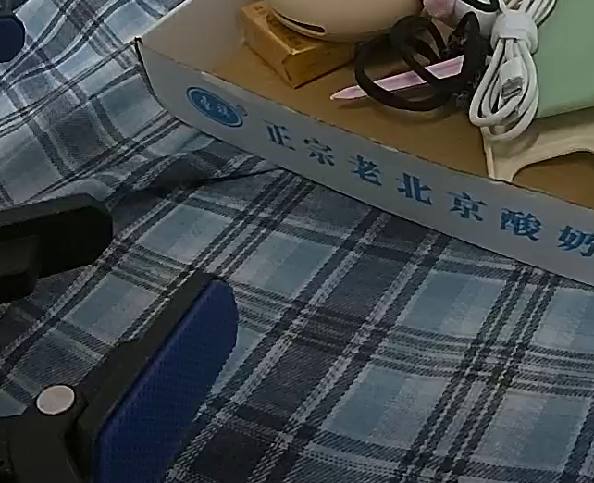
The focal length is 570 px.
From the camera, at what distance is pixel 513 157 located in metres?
0.205

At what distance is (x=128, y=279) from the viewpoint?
20.8cm

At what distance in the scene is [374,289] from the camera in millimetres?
190

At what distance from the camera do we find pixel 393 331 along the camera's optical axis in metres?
0.179

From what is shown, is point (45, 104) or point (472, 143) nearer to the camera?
point (472, 143)

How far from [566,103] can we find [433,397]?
115 mm

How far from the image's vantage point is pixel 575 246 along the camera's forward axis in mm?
160

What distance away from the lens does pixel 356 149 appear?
0.185m

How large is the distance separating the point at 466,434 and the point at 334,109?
0.151m

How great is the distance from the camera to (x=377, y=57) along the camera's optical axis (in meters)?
0.257

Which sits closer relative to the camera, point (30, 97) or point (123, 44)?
point (30, 97)

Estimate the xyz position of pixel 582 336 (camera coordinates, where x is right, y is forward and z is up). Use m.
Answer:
(0.087, 0.163, -0.033)

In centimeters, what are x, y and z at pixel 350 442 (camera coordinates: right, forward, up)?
(1.2, 15.8, -5.8)

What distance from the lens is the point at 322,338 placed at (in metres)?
0.182

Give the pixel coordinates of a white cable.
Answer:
(519, 43)

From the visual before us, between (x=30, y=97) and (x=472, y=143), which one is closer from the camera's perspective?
(x=472, y=143)

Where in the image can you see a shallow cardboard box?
(436, 181)

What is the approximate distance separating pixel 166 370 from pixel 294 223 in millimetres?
130

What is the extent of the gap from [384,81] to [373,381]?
0.425ft
